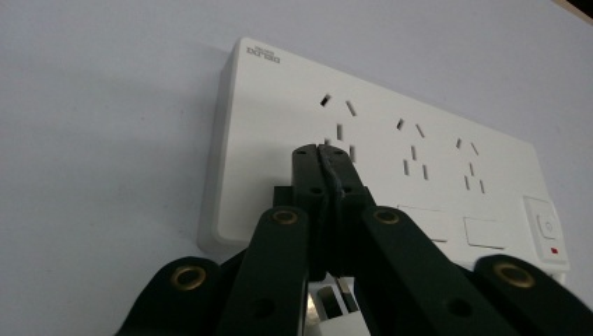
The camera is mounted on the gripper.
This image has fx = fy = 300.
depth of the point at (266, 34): 6.7 inches
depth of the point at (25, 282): 3.7 inches
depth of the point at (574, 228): 9.8 inches
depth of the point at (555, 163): 10.7 inches
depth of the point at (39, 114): 4.3 inches
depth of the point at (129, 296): 4.1 inches
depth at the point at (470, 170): 6.7 inches
